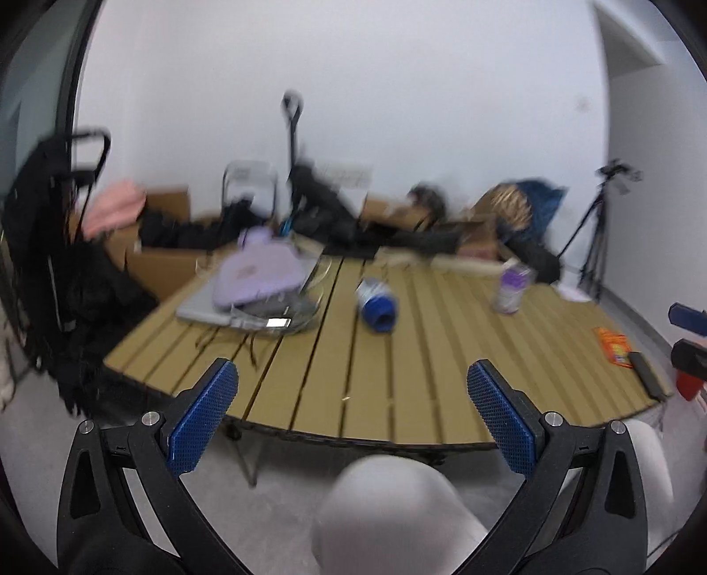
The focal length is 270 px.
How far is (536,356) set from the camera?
0.403 metres

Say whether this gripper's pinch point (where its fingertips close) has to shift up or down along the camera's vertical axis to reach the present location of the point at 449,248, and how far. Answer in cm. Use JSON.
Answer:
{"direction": "up", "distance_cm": 13.2}

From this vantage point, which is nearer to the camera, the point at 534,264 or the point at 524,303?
the point at 524,303

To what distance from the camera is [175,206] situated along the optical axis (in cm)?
120.7

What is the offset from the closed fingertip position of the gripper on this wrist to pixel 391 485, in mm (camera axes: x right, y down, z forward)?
(34, 134, 48)

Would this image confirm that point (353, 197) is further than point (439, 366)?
Yes

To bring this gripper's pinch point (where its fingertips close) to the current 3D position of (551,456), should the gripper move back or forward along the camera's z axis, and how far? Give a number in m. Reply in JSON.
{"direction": "back", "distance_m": 0.083}

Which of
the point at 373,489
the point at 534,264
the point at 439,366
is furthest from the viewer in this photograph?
the point at 534,264

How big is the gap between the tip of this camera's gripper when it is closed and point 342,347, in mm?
291

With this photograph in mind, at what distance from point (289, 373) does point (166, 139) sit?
147.8cm

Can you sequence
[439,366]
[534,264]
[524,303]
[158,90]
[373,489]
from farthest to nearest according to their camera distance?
[158,90]
[534,264]
[524,303]
[439,366]
[373,489]

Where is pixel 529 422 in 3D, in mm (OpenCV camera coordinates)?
(55, 43, 63)

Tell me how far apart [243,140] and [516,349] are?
1315 millimetres

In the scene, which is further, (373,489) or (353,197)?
(353,197)

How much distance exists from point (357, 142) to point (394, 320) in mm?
928

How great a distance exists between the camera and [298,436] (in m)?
0.264

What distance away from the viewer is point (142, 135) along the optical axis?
3.456ft

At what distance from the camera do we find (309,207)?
0.988 meters

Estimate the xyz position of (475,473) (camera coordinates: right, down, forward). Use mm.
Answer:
(341, 523, 551)

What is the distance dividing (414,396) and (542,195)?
110.5 centimetres

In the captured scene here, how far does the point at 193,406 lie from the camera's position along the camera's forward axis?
0.237 feet

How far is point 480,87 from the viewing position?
2.995 ft

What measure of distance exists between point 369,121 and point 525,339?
1037 mm

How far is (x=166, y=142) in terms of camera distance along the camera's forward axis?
1.080 metres

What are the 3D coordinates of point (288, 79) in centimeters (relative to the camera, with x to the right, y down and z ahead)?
(-28.4, -92.3, 96.3)

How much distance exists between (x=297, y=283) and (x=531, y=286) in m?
0.674

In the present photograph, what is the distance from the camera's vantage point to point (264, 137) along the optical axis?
1.083 metres
